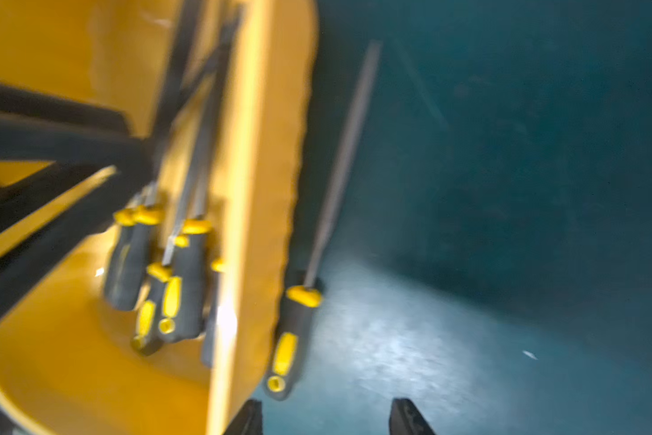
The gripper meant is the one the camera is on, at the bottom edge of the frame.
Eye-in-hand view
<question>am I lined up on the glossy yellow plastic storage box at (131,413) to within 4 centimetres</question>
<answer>no</answer>
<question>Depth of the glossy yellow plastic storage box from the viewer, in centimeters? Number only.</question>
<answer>16.0</answer>
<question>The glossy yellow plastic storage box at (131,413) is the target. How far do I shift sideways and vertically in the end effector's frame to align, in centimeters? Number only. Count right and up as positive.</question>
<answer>[-9.7, -5.5]</answer>
